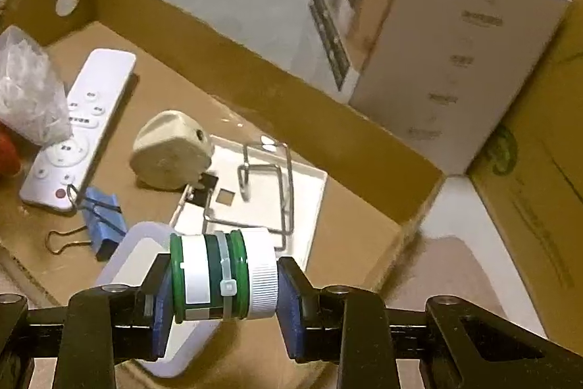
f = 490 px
Sorting detections by x ascending, would the blue binder clip at column 99, row 212 come before or after an object sitting exactly at the image centre? Answer in JSON.
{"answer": "before"}
To tow the white remote at column 85, row 129 over to the small green-and-white jar at column 224, row 274, which way should the robot drag it, left or right? Answer in JSON.
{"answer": "right"}
Which half, bottom or top, does the cream plug at column 171, row 149 occupy after the frame is given a three-quarter turn clockwise? Answer in JSON.
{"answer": "bottom"}
Counting objects from the left edge of the photo, would the small green-and-white jar at column 224, row 274 be counted before the blue binder clip at column 99, row 212? Answer in JSON.
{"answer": "no"}
